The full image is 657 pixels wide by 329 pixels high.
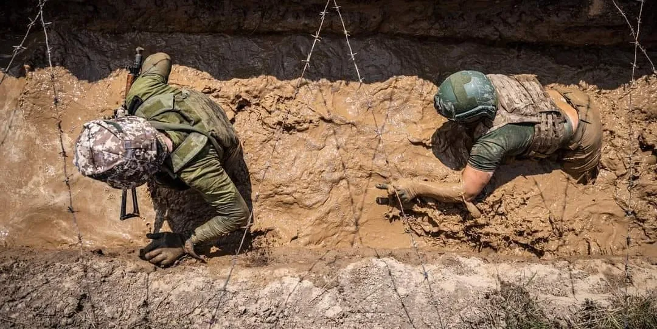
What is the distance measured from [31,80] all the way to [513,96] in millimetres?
4167

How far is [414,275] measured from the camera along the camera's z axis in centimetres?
357

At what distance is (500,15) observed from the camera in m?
4.46

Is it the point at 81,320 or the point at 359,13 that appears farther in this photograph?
the point at 359,13

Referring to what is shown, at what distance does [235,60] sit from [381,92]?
4.57 ft

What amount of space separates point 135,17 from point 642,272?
4758mm

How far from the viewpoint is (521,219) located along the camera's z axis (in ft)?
13.7

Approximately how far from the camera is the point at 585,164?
428 cm

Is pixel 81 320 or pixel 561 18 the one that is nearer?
pixel 81 320

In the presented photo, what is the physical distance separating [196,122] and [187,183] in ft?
1.42

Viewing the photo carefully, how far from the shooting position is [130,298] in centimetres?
339

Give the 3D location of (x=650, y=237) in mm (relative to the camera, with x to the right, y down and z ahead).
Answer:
(2800, 632, 4211)

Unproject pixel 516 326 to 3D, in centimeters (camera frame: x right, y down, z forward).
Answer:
(129, 111, 333)

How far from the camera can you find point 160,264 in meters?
3.62

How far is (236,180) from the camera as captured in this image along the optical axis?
4.24m

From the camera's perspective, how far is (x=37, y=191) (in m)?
4.12

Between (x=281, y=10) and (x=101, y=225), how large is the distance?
2450 millimetres

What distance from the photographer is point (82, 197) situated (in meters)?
4.14

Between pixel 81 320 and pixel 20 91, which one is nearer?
pixel 81 320

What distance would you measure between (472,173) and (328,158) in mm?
1238

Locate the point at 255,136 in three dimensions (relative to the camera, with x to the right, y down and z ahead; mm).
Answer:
(-656, -248, 4336)
